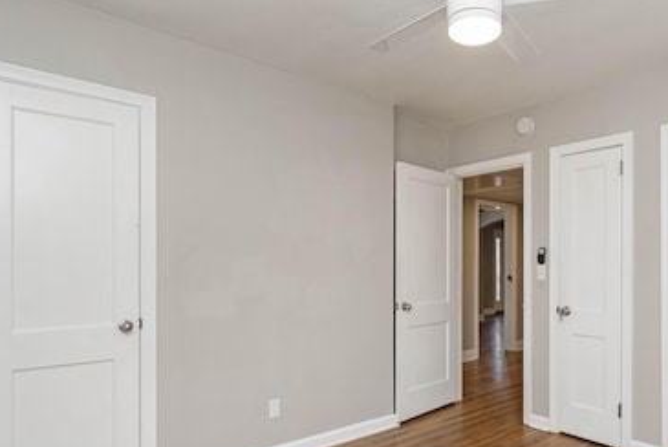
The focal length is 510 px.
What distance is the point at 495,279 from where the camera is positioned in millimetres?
11476

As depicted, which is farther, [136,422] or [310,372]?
[310,372]

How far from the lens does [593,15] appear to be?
2.54 meters

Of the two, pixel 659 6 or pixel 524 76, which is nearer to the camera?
pixel 659 6

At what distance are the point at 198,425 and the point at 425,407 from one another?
1.95m

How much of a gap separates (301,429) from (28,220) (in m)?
2.01

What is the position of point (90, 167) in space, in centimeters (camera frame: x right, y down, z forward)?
(-123, -27, 294)

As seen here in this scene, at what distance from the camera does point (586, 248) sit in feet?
11.4

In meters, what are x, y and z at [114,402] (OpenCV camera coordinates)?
(-1.16, 0.98, 2.91)

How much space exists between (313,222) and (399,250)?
836 millimetres

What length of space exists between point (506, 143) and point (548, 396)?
2082 mm

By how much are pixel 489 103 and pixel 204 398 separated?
2956 mm

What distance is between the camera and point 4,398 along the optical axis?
2659mm

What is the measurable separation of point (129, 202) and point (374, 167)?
70.4 inches

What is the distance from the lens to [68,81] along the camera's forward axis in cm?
291

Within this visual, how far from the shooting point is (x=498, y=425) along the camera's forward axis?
3808mm

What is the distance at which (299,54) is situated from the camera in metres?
3.33

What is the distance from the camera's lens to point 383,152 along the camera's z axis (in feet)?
13.5

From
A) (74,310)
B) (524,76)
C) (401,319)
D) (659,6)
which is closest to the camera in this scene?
(659,6)

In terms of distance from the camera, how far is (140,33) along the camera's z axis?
10.3ft

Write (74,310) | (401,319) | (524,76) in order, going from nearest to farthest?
1. (74,310)
2. (524,76)
3. (401,319)

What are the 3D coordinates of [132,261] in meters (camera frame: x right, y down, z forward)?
(-1.07, 0.22, 3.01)

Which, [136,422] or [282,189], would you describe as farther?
[282,189]
